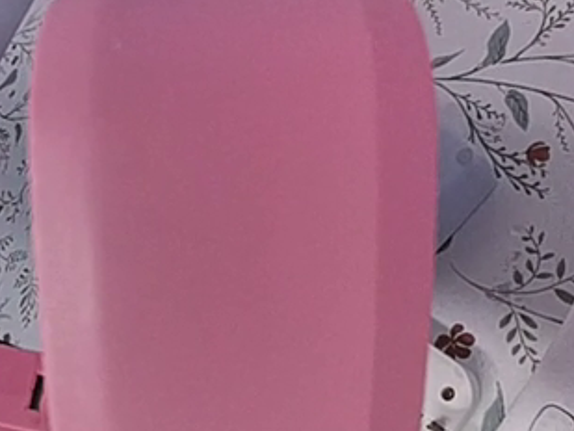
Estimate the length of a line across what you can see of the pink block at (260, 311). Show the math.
Real size ≈ 2.9 cm
Edges: (41, 311), (428, 311)
Size in the image = 428 − 41 = 387 px
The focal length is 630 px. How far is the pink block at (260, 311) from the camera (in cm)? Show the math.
Distance from the camera = focal length × real size ÷ size in the image = 630 × 2.9 ÷ 387 = 4.7 cm
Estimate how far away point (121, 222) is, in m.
0.043
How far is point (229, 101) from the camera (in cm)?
4.4
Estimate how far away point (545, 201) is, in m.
0.255
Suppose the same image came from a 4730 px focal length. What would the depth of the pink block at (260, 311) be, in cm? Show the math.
Distance from the camera = focal length × real size ÷ size in the image = 4730 × 2.9 ÷ 387 = 35.4 cm
